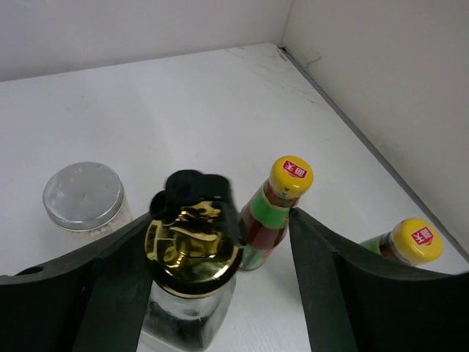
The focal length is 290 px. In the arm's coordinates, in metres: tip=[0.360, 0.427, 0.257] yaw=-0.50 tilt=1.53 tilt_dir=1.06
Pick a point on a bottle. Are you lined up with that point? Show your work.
Bottle: at (196, 235)
Where the gripper would land if lowered straight down: (191, 315)
Offset right in the image ≈ -0.016 m
Offset up in the image ≈ -0.028 m (as if seen from straight overhead; perspective puts the point's pixel above the landing spot)
Image right, in the arm's axes = (cos(yaw), sin(yaw)) = (cos(-0.50), sin(-0.50)) = (0.878, -0.479)
Image up, in the arm's axes = (-sin(yaw), cos(yaw)) = (0.479, 0.878)
Move = offset right * image right + offset up * image up = -0.016 * (0.878, -0.479) + (-0.028) * (0.479, 0.878) = (-0.027, -0.017) m
Goal = tip + move = (0.360, 0.427) + (-0.027, -0.017) = (0.333, 0.410) m
Distance to move = sqrt((-0.027)^2 + (-0.017)^2) = 0.032 m
Lined up (within 0.02 m)? 0.032 >= 0.02, so no
